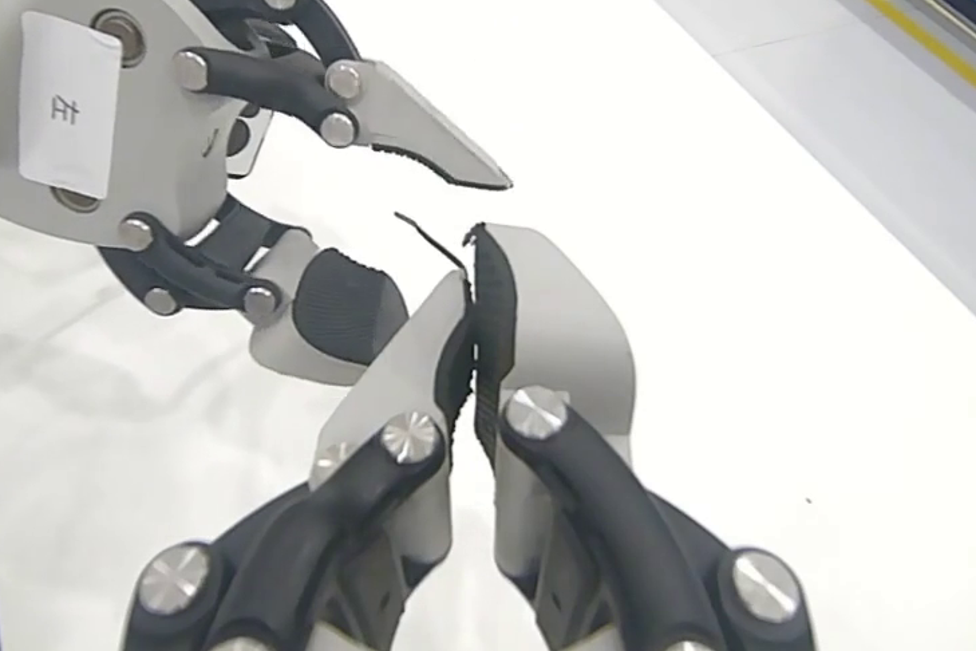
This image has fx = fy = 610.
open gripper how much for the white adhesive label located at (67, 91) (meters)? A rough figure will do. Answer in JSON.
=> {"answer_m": 0.02}
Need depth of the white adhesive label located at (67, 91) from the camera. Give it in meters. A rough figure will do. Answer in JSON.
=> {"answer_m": 0.13}
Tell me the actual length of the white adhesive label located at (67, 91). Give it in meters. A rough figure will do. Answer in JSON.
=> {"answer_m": 0.04}
